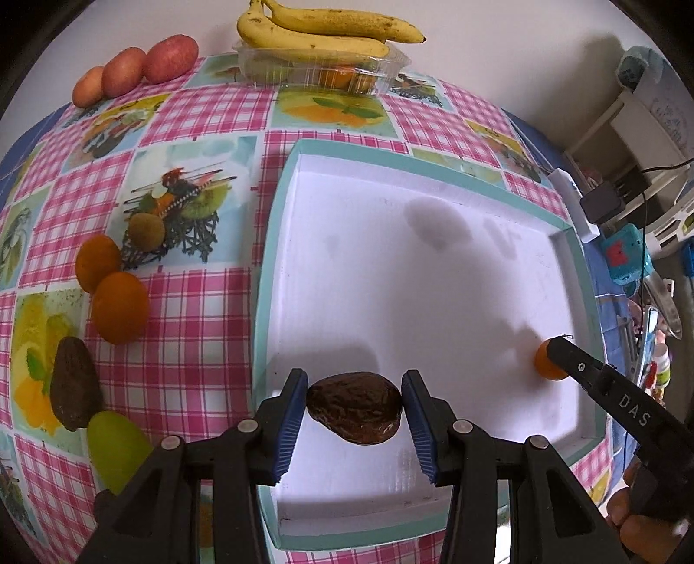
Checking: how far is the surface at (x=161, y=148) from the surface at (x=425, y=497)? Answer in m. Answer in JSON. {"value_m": 0.322}
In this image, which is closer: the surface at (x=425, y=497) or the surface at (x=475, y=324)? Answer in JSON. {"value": "surface at (x=425, y=497)"}
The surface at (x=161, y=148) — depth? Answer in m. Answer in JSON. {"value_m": 0.152}
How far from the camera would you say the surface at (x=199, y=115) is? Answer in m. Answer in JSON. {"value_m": 0.169}
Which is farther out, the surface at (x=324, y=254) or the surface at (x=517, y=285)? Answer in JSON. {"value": "surface at (x=517, y=285)"}
